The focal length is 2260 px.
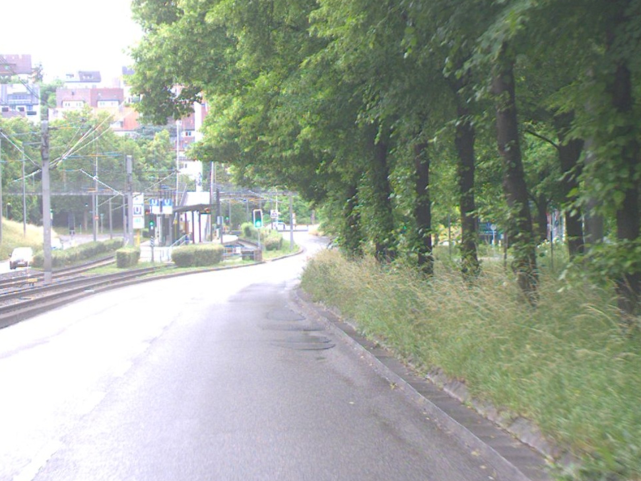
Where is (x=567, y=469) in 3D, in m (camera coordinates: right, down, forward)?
(1.42, 1.31, 13.07)

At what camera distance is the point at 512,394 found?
18088 mm

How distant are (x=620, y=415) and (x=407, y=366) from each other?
12336mm

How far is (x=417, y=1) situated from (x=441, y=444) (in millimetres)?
14713

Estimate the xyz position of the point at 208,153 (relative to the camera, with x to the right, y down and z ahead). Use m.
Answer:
(-3.17, -2.45, 64.27)

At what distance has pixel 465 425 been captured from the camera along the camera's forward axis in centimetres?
1913

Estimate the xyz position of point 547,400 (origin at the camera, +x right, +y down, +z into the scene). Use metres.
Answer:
(1.70, 1.19, 16.97)

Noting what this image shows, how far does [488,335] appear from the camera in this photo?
21.8 m

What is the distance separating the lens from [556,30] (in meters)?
18.9

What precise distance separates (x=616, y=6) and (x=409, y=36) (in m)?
12.5

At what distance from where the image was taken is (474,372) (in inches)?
867

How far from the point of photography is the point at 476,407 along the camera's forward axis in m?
19.6

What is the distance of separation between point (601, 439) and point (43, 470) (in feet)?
12.2

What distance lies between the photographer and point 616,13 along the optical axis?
1892 centimetres

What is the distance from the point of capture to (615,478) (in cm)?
1289

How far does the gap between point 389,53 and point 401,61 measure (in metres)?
0.71

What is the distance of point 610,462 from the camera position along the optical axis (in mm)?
12943
